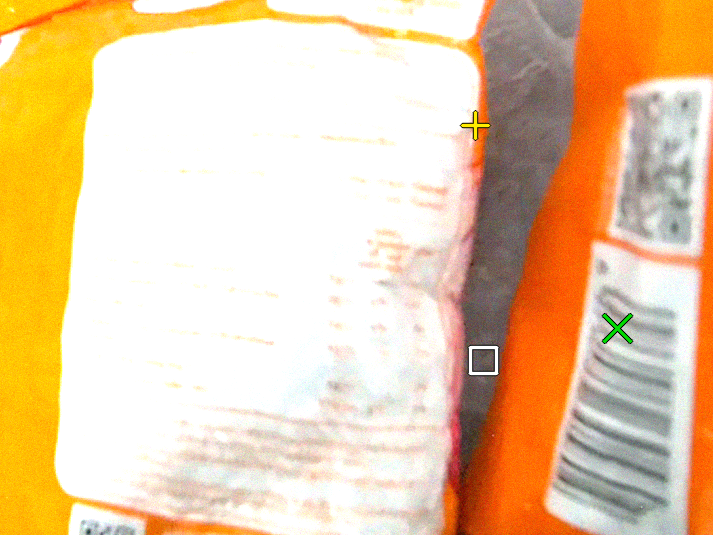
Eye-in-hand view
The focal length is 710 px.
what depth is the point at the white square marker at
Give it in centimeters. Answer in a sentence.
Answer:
From the viewpoint of this photo, the point at the white square marker is 10.8 cm away.
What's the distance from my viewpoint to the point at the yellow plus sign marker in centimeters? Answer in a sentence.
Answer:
The point at the yellow plus sign marker appears at a camera distance of 9.5 cm.
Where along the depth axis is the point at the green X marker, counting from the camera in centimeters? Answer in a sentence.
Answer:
Measured from the camera, the point at the green X marker is 7.5 cm away.
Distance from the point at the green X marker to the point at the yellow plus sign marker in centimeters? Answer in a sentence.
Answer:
The straight-line distance between the point at the yellow plus sign marker and the point at the green X marker is 3.2 cm.
